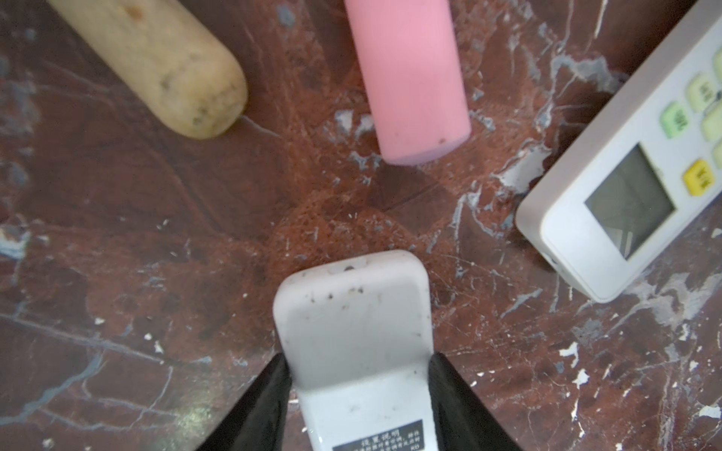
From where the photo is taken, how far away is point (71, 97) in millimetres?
69

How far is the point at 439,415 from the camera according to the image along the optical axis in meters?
0.083

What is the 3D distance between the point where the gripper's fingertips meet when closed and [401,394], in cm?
1.9

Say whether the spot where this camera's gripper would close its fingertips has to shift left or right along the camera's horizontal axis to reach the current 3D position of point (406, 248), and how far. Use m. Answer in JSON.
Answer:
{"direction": "right", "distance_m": 0.019}

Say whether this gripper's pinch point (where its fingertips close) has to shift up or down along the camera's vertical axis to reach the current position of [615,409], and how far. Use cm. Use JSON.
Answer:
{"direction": "down", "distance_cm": 5.5}

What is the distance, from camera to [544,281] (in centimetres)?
11.5

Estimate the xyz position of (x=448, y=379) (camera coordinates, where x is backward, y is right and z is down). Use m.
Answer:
(-0.078, 0.027, 0.045)

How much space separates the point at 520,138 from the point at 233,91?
3.75 inches

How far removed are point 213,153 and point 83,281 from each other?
6.0 centimetres

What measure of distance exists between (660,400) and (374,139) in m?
0.239

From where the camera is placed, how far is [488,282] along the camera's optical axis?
11.0cm

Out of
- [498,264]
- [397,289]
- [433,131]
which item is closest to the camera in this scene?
[433,131]

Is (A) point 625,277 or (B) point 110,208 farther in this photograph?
(A) point 625,277

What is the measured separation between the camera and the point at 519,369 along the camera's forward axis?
13.0 centimetres

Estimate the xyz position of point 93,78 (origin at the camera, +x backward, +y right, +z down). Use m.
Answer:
(-0.068, -0.072, -0.037)

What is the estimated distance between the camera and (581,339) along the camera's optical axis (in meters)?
0.131

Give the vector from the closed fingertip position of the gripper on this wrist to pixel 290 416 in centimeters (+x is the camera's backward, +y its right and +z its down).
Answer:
(-2.0, -3.1, 3.0)

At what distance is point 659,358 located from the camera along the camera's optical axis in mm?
147

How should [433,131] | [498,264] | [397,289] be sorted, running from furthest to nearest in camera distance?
[498,264], [397,289], [433,131]

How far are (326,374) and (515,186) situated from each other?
9.6 cm

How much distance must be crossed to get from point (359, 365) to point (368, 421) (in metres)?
0.024

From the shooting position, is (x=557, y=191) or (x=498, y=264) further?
(x=498, y=264)

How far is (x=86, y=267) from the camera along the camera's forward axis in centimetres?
8.2

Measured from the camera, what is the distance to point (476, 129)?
3.52 inches

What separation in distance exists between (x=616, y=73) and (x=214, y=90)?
5.24 inches

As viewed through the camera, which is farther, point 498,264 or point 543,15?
point 498,264

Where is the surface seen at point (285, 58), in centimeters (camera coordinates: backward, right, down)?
(-7.4, -2.2, -4.6)
